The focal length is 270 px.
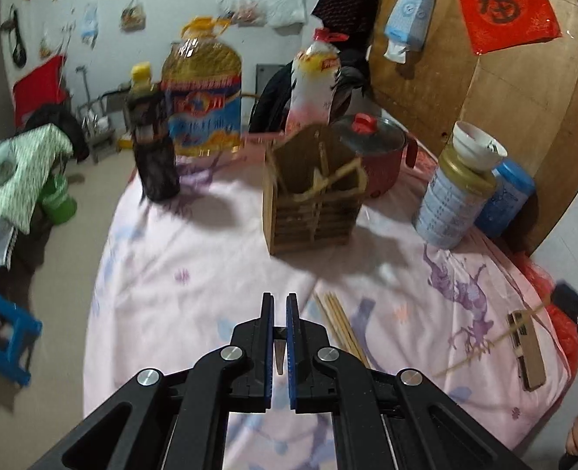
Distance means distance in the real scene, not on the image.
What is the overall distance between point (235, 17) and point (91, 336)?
240.7cm

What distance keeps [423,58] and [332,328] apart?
0.969 meters

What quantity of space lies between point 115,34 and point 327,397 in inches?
108.02

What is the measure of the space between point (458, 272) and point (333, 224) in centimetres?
28.5

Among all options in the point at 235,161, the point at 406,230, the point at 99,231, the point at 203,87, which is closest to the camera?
the point at 203,87

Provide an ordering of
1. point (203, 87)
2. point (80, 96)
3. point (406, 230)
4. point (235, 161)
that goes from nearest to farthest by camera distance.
point (203, 87), point (406, 230), point (235, 161), point (80, 96)

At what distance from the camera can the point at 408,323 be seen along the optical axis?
37.5 centimetres

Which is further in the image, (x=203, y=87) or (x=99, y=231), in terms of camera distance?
(x=99, y=231)

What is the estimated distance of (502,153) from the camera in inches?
14.33

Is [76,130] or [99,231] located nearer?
[99,231]

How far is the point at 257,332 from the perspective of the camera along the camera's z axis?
92 millimetres

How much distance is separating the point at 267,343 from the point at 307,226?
32.8 cm

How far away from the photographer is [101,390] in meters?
0.240

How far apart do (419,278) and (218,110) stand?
1.611 ft

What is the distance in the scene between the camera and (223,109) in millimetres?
475

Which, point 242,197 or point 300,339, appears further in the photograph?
point 242,197

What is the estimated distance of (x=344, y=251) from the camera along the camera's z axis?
0.460 metres

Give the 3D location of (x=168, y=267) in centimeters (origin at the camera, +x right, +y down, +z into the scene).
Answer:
(-19.1, 5.2, 39.4)

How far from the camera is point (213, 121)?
484mm

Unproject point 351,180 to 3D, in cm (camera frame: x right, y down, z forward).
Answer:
(9.7, -8.6, 40.7)

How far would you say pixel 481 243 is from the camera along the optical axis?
49.0 centimetres

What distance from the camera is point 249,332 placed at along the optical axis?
9.3 cm

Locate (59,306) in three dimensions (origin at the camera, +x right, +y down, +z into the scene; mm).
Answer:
(-1183, 376, 968)
